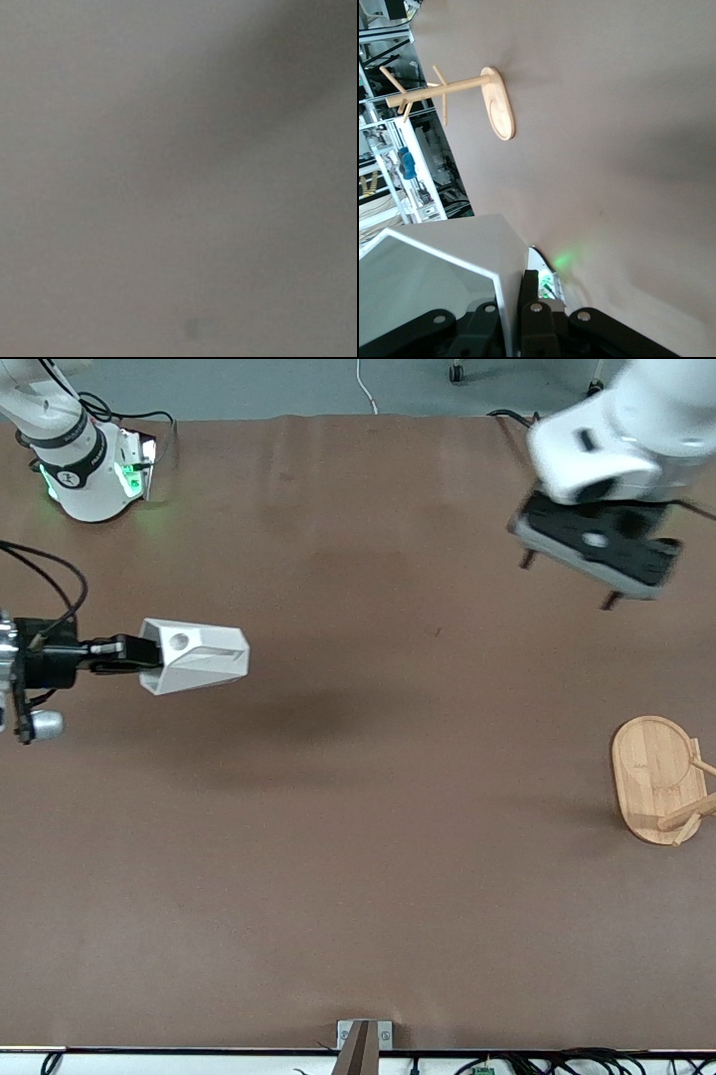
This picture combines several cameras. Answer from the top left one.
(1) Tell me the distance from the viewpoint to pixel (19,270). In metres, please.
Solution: 0.596 metres
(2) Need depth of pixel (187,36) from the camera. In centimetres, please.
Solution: 61.0 centimetres
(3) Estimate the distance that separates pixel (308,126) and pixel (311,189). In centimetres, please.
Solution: 5.4 centimetres
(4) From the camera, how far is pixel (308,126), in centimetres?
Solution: 64.0 centimetres
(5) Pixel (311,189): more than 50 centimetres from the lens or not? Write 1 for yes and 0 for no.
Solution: 1
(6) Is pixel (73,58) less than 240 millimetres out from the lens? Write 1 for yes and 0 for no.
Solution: 0
